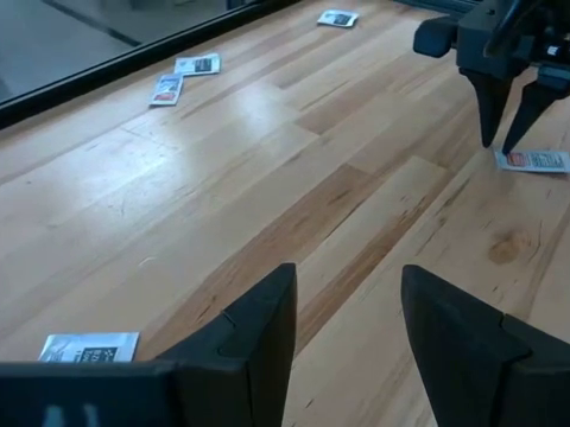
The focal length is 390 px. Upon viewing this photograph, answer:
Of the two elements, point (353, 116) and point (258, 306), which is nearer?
point (258, 306)

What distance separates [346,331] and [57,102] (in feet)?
1.362

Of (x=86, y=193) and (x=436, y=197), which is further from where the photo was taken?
(x=86, y=193)

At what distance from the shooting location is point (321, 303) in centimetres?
25.4

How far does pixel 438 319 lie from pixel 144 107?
435 mm

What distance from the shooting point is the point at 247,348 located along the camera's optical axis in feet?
0.200

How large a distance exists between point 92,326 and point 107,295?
0.075 ft

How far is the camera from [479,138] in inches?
14.30

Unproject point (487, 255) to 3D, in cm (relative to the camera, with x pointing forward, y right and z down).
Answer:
(26.8, 14.8, 3.1)

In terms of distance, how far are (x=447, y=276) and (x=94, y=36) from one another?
10.578 ft

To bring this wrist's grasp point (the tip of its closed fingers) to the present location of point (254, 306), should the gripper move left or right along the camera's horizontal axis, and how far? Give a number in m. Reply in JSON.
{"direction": "left", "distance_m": 0.026}

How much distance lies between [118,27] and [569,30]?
10.658ft

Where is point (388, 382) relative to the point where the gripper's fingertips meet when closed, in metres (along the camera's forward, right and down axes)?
(0.106, 0.039, 0.077)

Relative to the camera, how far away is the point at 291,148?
372 mm

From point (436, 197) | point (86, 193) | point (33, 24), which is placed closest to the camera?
point (436, 197)

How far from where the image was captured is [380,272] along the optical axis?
26.7 centimetres

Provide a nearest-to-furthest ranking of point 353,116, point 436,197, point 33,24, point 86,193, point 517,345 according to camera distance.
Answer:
point 517,345 → point 436,197 → point 86,193 → point 353,116 → point 33,24

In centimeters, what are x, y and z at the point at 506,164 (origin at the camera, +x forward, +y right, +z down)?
(33.3, 20.2, -4.5)

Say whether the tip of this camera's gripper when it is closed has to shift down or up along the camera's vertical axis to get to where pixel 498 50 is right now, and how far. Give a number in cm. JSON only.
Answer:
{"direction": "up", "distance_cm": 13.6}

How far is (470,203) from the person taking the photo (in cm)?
30.5

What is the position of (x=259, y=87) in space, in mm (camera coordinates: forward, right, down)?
(459, -29, -149)

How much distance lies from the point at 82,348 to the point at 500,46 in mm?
341

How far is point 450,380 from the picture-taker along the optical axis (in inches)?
2.87

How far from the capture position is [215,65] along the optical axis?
503 mm

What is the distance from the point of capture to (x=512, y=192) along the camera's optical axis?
1.014 ft

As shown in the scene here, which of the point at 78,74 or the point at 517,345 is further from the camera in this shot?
the point at 78,74

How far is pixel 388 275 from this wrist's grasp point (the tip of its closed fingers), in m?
0.167
